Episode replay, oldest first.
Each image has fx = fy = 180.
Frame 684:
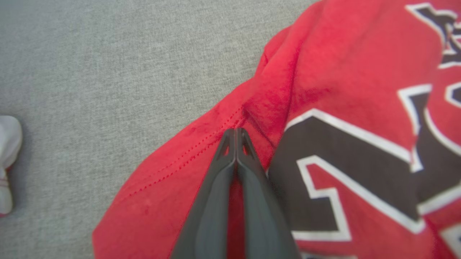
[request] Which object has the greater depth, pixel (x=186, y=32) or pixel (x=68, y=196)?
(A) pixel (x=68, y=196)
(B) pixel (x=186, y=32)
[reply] (B) pixel (x=186, y=32)
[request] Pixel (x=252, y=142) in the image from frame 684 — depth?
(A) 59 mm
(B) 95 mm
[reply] (B) 95 mm
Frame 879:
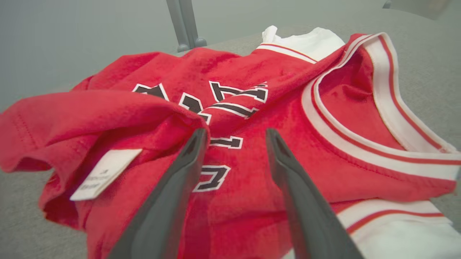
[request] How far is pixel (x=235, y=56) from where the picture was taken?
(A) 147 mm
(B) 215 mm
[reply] (B) 215 mm
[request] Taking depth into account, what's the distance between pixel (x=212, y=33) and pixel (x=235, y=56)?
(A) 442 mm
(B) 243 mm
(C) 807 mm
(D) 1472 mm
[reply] (A) 442 mm
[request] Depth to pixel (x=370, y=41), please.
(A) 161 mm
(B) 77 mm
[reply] (A) 161 mm
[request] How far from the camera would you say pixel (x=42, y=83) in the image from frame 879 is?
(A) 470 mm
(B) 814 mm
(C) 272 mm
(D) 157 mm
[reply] (A) 470 mm
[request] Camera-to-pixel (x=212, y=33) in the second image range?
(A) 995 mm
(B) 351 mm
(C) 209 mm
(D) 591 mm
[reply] (D) 591 mm
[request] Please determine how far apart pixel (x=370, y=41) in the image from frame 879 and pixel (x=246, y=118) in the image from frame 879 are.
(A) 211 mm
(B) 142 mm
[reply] (B) 142 mm
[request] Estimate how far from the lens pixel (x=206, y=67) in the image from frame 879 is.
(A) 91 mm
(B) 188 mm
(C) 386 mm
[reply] (B) 188 mm
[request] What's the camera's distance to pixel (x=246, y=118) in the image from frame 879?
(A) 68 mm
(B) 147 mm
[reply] (B) 147 mm
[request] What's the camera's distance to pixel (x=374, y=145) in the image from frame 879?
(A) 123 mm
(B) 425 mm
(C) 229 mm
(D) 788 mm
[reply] (A) 123 mm
